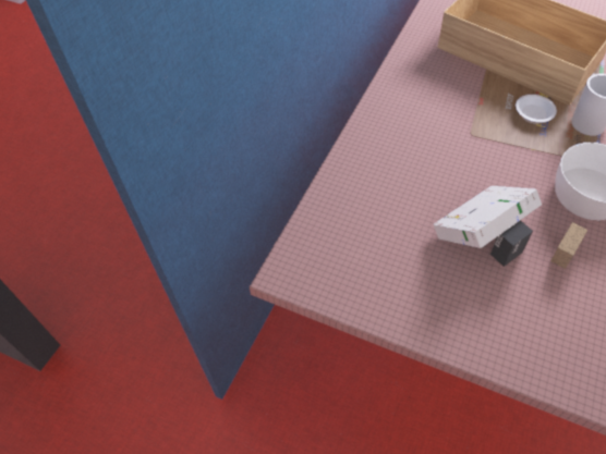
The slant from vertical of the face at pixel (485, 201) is 49°.
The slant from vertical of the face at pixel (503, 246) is 0°.
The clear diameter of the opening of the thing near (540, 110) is 6.9 centimetres.
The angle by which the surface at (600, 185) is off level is 0°.
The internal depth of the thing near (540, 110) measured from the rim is 1.4 centimetres.
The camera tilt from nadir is 35°.
